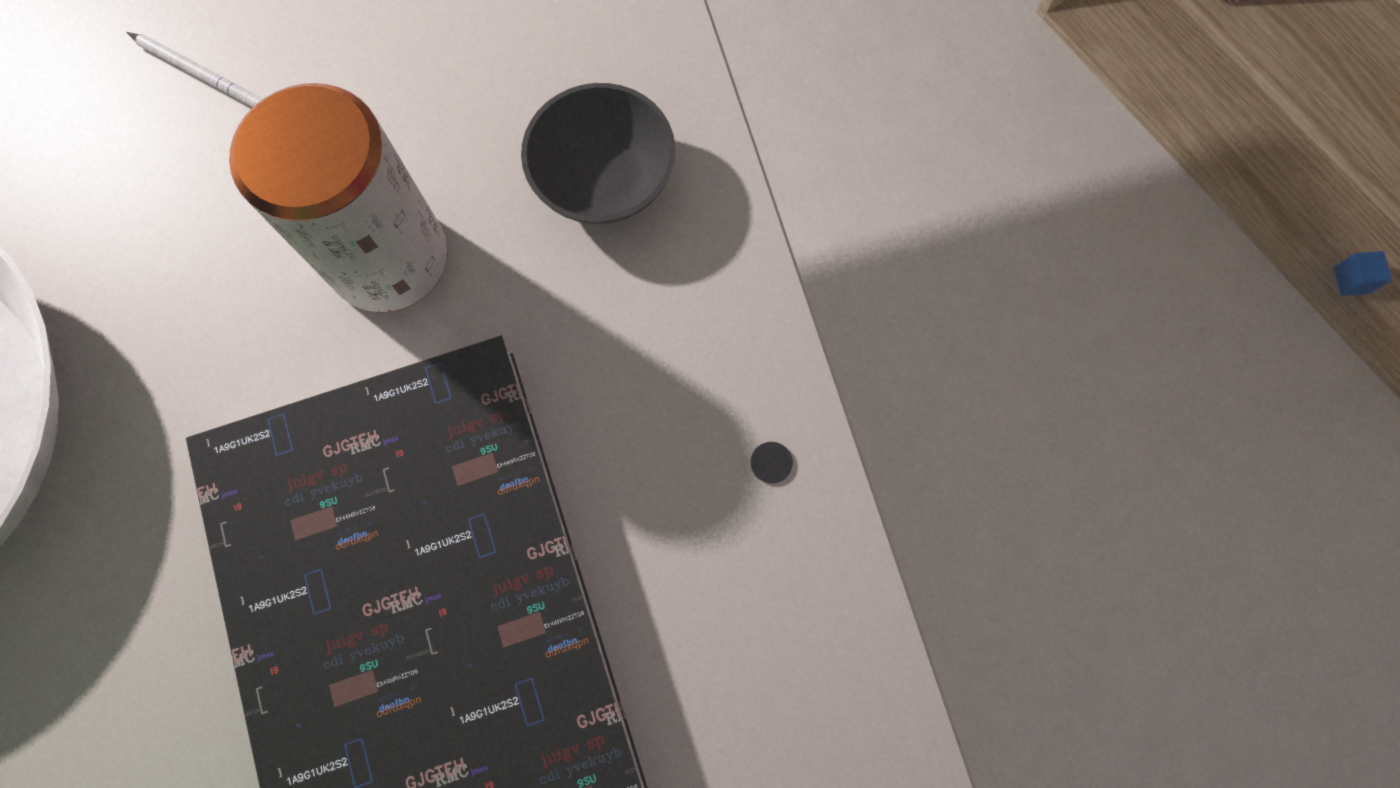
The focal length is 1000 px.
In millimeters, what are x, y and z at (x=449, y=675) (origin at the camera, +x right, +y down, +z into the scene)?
(-115, 129, 458)

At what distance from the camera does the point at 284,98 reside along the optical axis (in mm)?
435

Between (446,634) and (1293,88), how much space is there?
1.261m

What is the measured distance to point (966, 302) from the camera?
141.6 centimetres

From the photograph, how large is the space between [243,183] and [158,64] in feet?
0.727

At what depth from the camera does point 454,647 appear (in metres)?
0.461

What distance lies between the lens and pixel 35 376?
525 mm

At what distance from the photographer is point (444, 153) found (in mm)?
563

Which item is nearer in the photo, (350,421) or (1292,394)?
(350,421)

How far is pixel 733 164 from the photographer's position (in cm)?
56.0

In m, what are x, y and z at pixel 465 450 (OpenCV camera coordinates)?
(-0.114, 0.028, 0.486)

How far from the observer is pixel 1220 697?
1.271m

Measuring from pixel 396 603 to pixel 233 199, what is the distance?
25.4cm

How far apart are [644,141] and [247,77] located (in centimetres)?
23.6

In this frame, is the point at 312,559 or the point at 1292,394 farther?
the point at 1292,394

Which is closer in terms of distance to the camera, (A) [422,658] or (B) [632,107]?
(A) [422,658]

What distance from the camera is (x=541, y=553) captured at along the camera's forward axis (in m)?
0.473
